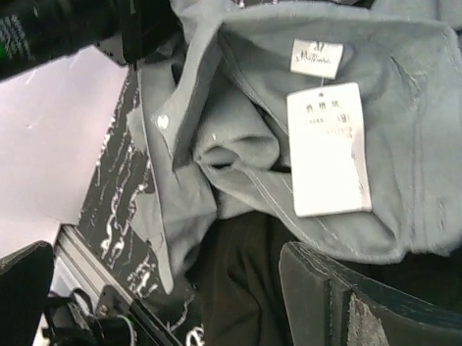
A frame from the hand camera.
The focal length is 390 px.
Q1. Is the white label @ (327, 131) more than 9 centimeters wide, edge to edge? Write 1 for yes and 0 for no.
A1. 0

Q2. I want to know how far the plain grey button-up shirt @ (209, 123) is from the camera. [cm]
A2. 30.9 centimeters or so.

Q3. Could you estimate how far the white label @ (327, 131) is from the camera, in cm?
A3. About 26.9 centimeters from the camera.

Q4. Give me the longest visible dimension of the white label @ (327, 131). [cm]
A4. around 9.2 centimeters

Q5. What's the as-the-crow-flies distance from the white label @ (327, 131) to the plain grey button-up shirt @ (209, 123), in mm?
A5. About 91 millimeters apart.

